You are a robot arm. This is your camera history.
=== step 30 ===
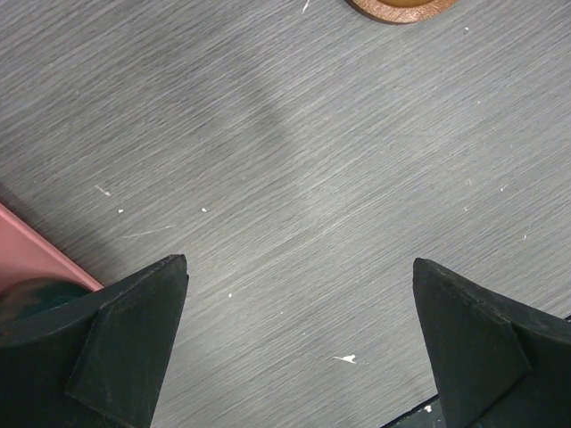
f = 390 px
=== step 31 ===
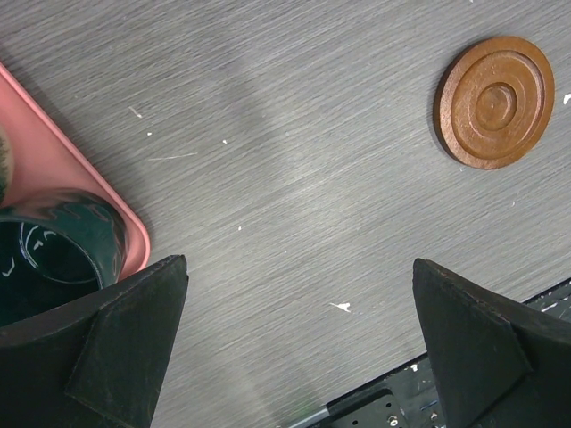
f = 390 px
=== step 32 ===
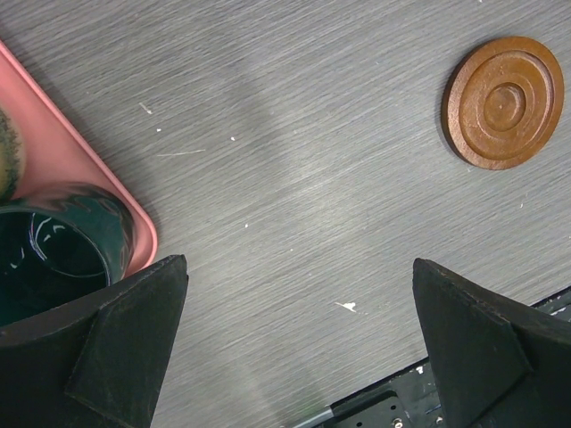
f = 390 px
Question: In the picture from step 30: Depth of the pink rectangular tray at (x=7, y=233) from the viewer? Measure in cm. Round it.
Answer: approximately 26 cm

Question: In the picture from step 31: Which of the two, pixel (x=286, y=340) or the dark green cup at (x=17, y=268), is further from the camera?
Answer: pixel (x=286, y=340)

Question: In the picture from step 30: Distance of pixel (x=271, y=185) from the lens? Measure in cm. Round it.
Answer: approximately 28 cm

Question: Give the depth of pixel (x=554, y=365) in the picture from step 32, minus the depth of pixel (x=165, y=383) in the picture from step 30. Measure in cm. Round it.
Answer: -26 cm

